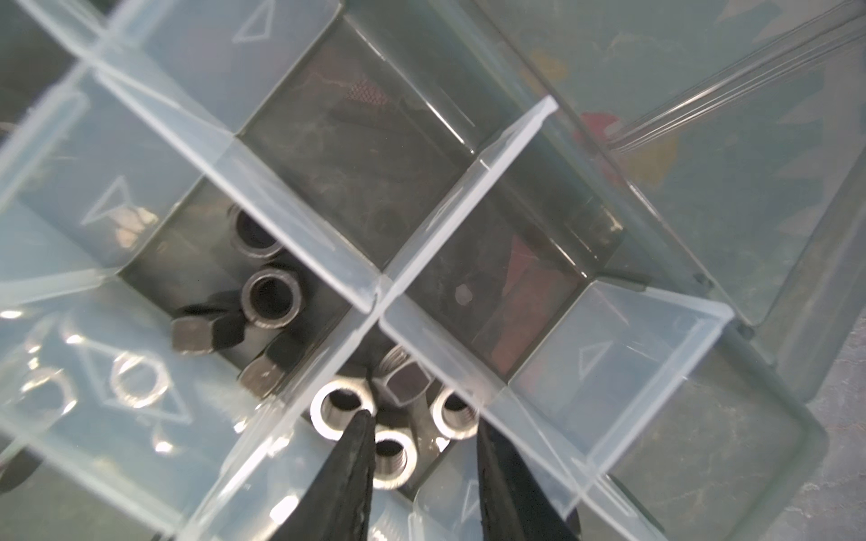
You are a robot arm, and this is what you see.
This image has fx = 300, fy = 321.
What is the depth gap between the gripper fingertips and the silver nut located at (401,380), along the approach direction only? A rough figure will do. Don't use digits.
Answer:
One inch
